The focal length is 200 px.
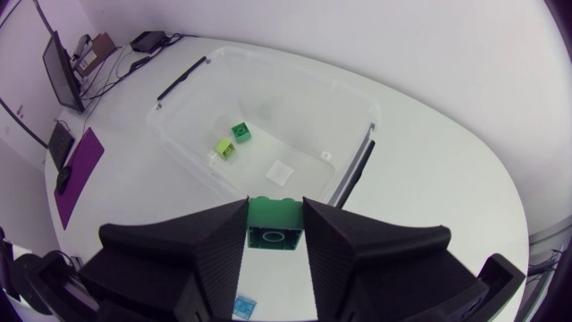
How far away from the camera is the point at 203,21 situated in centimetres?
61.2

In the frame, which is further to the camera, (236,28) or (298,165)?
(236,28)

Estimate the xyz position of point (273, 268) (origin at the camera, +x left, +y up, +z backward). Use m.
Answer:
(0.007, -0.196, -0.298)

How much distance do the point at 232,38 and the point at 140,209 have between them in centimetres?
61.3

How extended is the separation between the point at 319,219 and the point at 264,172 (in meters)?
0.315

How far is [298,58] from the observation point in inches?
21.27

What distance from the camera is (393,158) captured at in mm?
365

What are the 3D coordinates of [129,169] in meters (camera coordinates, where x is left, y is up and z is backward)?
(0.390, -0.049, -0.428)

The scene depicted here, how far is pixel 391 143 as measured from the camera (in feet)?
1.254

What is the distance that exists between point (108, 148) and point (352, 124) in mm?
672

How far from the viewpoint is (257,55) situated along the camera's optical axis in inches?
11.29

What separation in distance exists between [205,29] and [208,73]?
1.652ft

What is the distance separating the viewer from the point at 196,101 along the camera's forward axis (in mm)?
322

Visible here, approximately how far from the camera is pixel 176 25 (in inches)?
27.56

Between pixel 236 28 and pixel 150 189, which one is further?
pixel 236 28

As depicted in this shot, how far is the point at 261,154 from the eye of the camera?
40.4cm

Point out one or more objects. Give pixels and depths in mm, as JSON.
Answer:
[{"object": "container", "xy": [295, 117], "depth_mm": 334}]

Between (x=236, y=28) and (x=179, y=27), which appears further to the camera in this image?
(x=179, y=27)
